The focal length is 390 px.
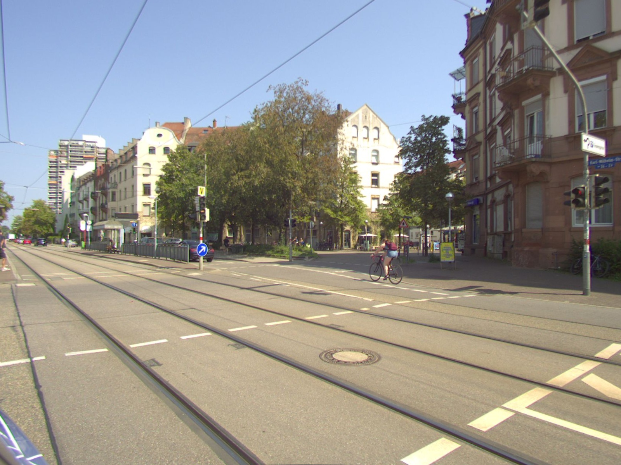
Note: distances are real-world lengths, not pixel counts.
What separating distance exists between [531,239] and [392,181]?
1619 inches

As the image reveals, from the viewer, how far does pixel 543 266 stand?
16674 millimetres

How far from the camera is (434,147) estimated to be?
1162 inches

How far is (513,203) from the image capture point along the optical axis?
2167 cm

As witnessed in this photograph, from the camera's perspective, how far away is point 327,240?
5730cm

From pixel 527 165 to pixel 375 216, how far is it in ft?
131

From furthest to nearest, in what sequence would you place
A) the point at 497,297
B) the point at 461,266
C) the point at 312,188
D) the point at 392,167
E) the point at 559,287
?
the point at 392,167 → the point at 312,188 → the point at 461,266 → the point at 559,287 → the point at 497,297

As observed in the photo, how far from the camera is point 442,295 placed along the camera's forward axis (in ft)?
35.2

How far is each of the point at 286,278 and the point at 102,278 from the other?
735 centimetres

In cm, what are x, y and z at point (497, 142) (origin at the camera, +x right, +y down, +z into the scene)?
(1202, -567, 2486)

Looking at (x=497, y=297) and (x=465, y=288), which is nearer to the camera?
(x=497, y=297)

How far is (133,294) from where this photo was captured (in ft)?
34.5

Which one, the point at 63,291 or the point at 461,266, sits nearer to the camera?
the point at 63,291

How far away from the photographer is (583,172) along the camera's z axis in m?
15.5

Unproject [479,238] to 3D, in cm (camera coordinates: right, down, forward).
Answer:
(1294, 46, 2978)

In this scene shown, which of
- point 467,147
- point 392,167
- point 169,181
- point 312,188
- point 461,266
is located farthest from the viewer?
point 392,167

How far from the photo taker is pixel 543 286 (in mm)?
12424

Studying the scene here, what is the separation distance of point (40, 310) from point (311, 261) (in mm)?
19913

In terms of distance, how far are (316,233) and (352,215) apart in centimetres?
999

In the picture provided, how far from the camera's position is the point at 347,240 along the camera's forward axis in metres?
58.7

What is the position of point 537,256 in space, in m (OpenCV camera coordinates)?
(9.88, 1.01, 16.89)

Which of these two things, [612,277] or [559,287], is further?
[612,277]

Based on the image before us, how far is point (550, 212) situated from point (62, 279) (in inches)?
783
